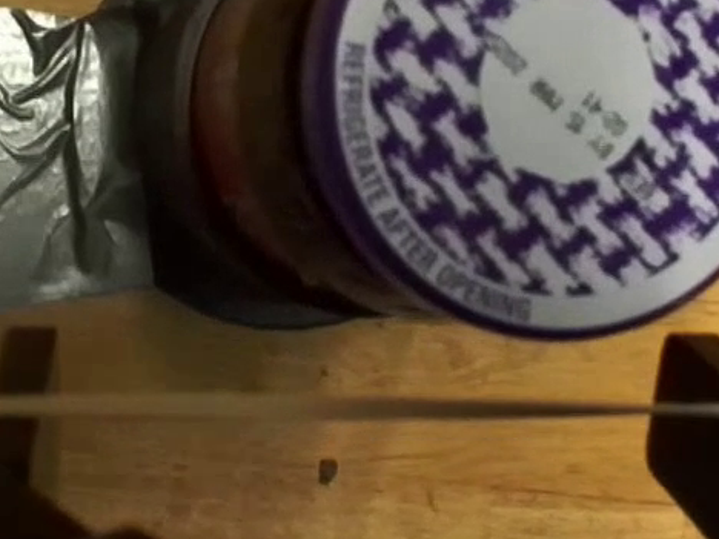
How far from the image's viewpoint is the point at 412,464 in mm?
300

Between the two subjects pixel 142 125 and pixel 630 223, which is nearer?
pixel 630 223

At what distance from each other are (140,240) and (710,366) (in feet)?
0.492

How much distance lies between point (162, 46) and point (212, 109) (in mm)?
53

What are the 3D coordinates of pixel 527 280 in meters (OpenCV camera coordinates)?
(0.021, 0.001, 0.151)

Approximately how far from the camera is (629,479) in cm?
31.9

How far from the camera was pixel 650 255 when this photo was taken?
0.155 m

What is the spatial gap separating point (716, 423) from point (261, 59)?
0.251 feet

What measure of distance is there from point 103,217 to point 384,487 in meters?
0.101

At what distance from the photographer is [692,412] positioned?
0.502 ft

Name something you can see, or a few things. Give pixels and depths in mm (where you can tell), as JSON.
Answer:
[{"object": "rubber band", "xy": [328, 409]}, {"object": "jar", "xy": [558, 83], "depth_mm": 149}]

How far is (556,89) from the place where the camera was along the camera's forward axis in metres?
0.149

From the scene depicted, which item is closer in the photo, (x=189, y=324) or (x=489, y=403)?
(x=189, y=324)

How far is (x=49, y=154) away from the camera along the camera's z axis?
261 mm

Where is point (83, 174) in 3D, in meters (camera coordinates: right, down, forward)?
(-0.066, -0.023, 0.263)

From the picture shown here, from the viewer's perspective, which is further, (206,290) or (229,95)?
(206,290)

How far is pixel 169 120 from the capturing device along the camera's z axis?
0.215 meters

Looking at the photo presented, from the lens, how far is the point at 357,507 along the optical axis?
0.297 m
